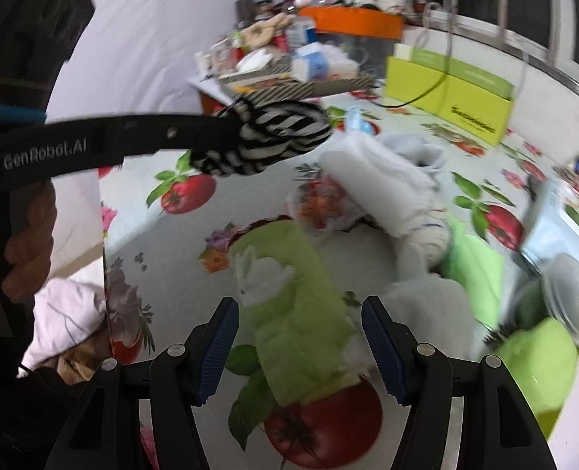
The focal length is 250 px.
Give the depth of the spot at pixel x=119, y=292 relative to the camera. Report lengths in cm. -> 17.2 cm
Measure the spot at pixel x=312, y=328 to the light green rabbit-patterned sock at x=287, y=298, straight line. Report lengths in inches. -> 0.9 in
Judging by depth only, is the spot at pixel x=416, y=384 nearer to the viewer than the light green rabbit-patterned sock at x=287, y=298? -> Yes
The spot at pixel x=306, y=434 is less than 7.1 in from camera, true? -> Yes
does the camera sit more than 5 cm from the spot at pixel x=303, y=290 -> Yes
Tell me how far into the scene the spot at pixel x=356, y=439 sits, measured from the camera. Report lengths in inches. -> 3.8 in
